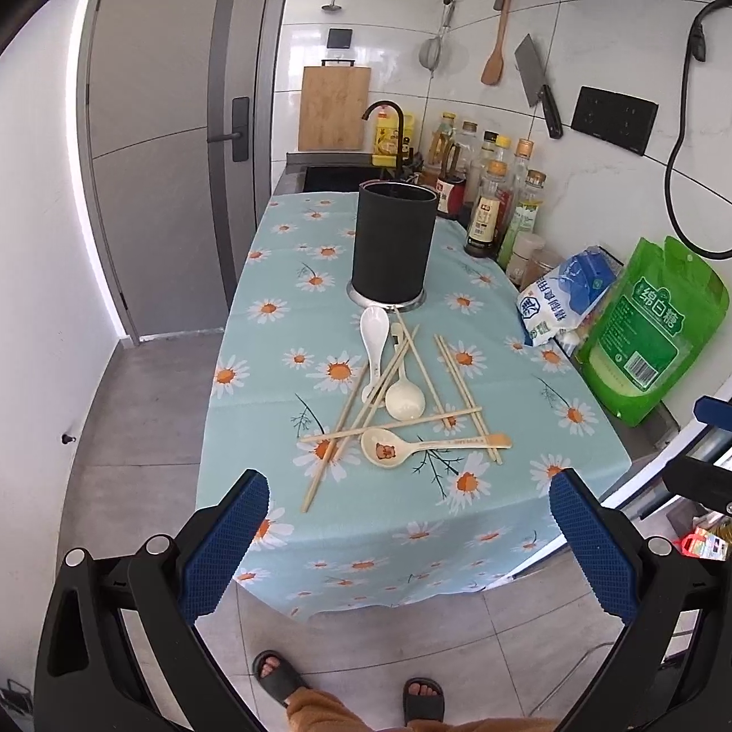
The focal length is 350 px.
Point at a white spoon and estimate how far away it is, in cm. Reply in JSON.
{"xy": [375, 321], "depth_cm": 42.5}
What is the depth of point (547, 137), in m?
0.506
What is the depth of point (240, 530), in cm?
8.4
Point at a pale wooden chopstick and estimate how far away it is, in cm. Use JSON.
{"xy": [440, 342], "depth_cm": 44.3}
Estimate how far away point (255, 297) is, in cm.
46.5
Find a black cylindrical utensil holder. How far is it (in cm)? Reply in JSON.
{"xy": [397, 214], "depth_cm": 38.3}
